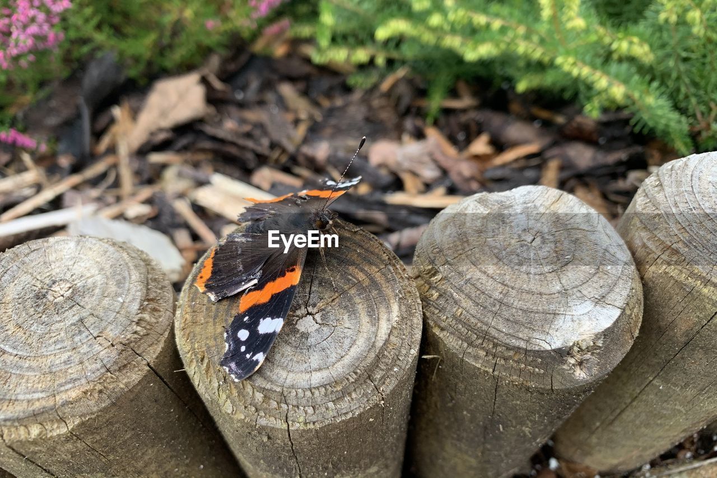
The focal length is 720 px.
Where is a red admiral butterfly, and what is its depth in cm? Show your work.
Location: (265, 268)
Endpoints: (220, 363), (364, 137)
Span in the image = √((364 − 220)² + (363 − 137)²) = 268 px
Physical span ≈ 7.2 cm
Distance from the camera = focal length × physical span ÷ span in the image = 720 × 7.2 ÷ 268 = 19.3 cm
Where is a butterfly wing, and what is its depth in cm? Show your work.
Location: (261, 314)
Endpoints: (232, 377), (296, 247)
Span in the image = √((296 − 232)² + (377 − 247)²) = 145 px
Physical span ≈ 3.7 cm
Distance from the camera = focal length × physical span ÷ span in the image = 720 × 3.7 ÷ 145 = 18.4 cm
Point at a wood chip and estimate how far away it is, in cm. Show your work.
Location: (124, 147)
Endpoints: (122, 102), (125, 199)
Span in the image = √((125 − 122)² + (199 − 102)²) = 97 px
Physical span ≈ 4.8 cm
Distance from the camera = focal length × physical span ÷ span in the image = 720 × 4.8 ÷ 97 = 35.6 cm
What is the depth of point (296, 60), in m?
0.400
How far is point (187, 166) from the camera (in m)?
0.346
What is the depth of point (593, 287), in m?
0.192
